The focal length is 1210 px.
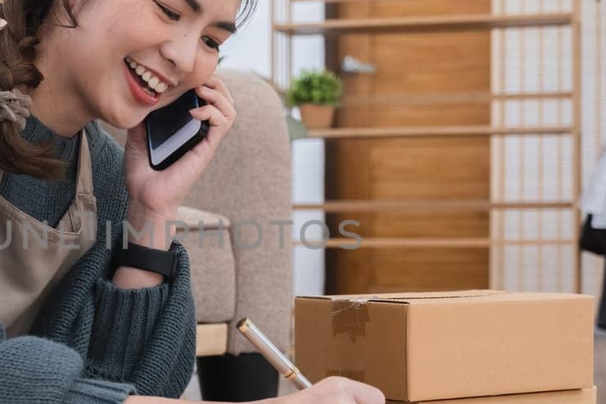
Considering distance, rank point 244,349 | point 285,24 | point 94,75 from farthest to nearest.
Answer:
1. point 285,24
2. point 244,349
3. point 94,75

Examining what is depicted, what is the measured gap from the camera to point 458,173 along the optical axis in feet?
15.8

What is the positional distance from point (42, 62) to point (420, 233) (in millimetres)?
3797

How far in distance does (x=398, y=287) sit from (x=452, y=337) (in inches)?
146

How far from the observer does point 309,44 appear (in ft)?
15.8

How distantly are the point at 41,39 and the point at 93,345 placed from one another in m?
0.29

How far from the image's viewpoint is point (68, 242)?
110cm

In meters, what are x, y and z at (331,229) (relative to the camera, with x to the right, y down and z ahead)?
(0.11, 0.10, 4.68)

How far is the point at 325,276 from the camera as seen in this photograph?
4806mm

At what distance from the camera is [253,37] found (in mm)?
4852

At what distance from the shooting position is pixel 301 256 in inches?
188

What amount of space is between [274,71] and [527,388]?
3422 millimetres

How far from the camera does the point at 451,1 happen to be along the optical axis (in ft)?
15.8

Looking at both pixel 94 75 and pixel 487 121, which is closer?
pixel 94 75

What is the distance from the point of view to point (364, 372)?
119cm

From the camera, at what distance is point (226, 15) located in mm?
1054

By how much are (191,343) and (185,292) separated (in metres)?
0.07

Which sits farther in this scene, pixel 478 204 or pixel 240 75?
pixel 478 204

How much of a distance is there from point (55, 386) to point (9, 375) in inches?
1.3

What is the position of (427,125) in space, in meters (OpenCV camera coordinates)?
(0.49, -0.30, 4.88)

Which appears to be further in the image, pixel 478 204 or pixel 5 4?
pixel 478 204

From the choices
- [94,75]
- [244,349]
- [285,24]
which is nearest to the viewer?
[94,75]

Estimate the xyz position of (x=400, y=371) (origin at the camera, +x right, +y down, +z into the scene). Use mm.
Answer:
(89, 157, 1136)
